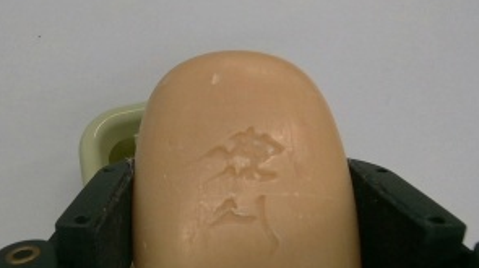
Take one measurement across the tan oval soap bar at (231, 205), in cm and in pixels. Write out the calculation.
Physical size ~ 5.0 cm
Edges: (133, 205), (353, 205)
Size in the image = 353 - 133 = 220 px
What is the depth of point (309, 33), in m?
0.23
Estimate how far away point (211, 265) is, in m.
0.07
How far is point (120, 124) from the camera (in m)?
0.15
